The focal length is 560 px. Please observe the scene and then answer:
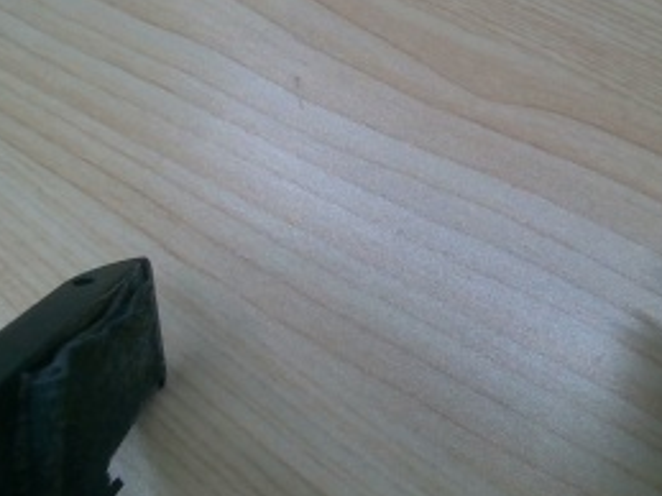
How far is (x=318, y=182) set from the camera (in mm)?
116

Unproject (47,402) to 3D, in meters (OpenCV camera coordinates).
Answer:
(-0.030, 0.016, 0.061)

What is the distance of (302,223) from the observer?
112 millimetres

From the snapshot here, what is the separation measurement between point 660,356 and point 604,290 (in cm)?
1.5

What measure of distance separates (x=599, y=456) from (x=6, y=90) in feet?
0.47

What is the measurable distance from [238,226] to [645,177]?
8.6 centimetres

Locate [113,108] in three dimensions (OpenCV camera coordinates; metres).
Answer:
(-0.048, -0.031, 0.128)

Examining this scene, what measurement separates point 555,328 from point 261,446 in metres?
0.06

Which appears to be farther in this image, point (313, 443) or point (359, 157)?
point (359, 157)

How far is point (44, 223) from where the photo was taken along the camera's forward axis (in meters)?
0.12

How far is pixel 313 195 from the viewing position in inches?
4.53

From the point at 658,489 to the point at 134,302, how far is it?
87 mm

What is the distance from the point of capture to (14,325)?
6.8 cm

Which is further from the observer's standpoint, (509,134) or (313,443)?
(509,134)

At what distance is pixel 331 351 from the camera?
0.331ft

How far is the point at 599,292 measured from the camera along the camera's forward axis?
0.10 metres

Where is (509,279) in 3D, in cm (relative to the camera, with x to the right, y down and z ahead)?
(3.5, 0.6, 10.5)

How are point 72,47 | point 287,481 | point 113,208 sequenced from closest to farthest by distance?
point 287,481 → point 113,208 → point 72,47

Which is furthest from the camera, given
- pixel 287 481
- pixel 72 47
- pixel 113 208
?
pixel 72 47

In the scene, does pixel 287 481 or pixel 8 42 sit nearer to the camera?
pixel 287 481

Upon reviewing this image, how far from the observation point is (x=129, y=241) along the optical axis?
11.3 cm

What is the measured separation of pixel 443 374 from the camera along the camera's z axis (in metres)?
0.10
